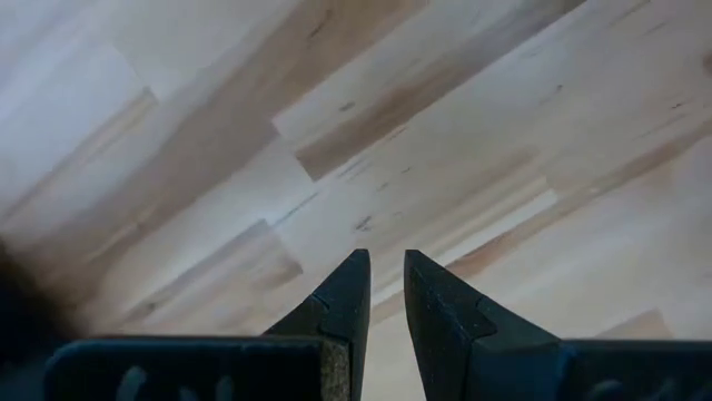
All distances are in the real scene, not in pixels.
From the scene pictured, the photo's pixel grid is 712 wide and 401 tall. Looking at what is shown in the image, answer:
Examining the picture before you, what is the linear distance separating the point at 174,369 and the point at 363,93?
18.4cm

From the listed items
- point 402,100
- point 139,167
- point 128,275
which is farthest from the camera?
point 128,275

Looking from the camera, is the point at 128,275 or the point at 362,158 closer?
the point at 362,158

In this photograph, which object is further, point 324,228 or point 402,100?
point 324,228

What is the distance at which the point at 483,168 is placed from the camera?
0.207 m

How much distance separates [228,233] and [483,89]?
0.174 metres

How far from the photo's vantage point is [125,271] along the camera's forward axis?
242 millimetres

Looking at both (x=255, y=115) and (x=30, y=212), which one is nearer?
(x=255, y=115)

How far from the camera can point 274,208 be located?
0.223 meters

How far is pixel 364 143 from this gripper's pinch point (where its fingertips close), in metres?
0.112

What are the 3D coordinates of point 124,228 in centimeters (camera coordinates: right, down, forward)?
(-15.3, 1.7, 23.3)

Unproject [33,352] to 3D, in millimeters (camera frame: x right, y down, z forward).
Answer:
(-218, 100, 240)

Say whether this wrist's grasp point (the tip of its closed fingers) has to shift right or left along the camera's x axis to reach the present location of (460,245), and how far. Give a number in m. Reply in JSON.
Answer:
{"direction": "right", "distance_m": 0.052}

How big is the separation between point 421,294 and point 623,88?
18.4 cm

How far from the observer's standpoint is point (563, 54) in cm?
18.7

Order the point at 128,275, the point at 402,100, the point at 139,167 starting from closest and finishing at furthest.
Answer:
1. the point at 402,100
2. the point at 139,167
3. the point at 128,275

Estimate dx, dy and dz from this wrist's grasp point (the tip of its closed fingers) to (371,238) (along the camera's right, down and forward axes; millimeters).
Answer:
(-3, 3, 114)

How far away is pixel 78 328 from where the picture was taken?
0.259 metres

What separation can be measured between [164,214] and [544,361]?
237mm

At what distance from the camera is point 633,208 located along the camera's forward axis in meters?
0.208

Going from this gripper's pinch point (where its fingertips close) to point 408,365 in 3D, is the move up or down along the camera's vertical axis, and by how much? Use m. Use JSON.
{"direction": "down", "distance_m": 0.093}

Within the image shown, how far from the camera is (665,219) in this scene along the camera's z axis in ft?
0.683

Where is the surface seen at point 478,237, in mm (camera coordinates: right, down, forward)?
(73, 21, 219)

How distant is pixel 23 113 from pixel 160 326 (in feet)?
0.524

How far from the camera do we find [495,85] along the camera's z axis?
19.4 centimetres

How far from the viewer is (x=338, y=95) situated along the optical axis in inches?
7.91

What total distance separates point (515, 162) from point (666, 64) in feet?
0.290
